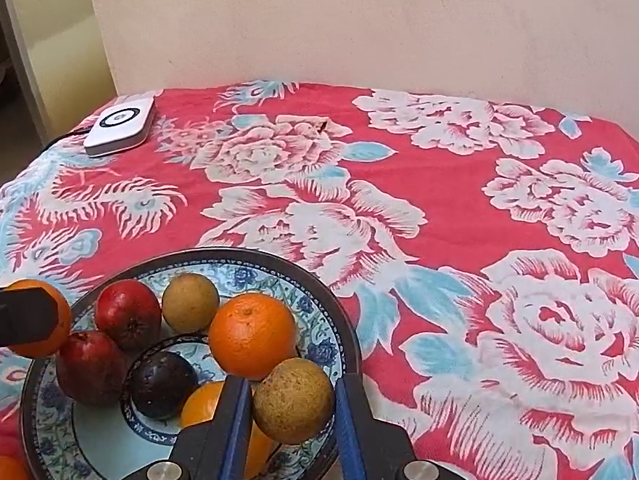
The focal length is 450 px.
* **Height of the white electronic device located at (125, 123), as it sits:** 18 millimetres
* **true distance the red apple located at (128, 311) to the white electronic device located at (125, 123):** 265 millimetres
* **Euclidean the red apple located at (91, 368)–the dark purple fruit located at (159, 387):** 32 millimetres
